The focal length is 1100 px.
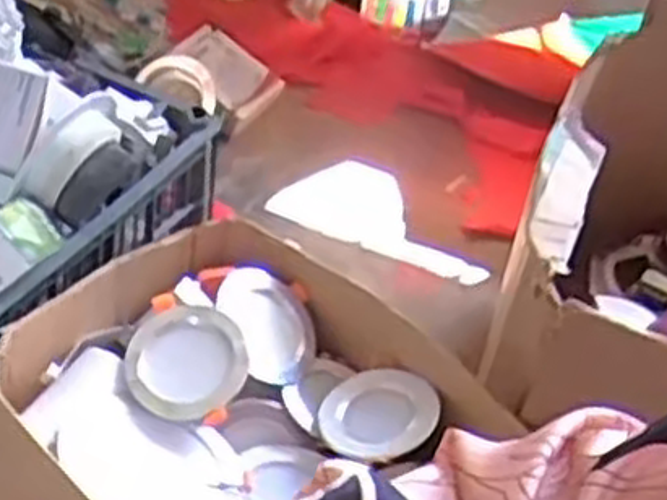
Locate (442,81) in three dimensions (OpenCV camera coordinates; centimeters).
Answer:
(14.6, -22.9, 158.1)

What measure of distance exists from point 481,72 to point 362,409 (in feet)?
2.703

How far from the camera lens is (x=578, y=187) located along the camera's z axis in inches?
36.21

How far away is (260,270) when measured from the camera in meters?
0.933

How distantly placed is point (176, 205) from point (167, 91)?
0.417 metres

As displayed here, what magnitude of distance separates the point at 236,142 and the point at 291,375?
0.650 metres

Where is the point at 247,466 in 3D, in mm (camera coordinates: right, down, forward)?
(-67, 170, 853)

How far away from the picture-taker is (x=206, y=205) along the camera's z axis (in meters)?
1.108

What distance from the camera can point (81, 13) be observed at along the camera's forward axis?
1496mm

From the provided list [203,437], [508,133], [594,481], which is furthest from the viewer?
[508,133]

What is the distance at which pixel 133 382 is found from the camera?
83.5 cm

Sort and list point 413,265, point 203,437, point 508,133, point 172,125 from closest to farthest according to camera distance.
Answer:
point 203,437 < point 172,125 < point 413,265 < point 508,133

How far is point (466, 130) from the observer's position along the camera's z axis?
5.125ft

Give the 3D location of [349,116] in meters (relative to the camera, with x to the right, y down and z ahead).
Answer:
(0.020, -0.188, 1.603)

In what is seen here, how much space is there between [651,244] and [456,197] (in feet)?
1.061

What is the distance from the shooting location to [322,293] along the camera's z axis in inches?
36.76

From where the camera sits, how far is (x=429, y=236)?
4.683 ft

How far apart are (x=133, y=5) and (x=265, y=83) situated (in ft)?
0.693

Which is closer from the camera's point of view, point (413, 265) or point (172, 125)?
point (172, 125)

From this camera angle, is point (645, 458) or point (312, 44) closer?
point (645, 458)

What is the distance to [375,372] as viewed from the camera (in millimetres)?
880

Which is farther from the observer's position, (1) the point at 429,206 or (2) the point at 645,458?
(1) the point at 429,206

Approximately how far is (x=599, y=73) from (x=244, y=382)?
44.5 centimetres
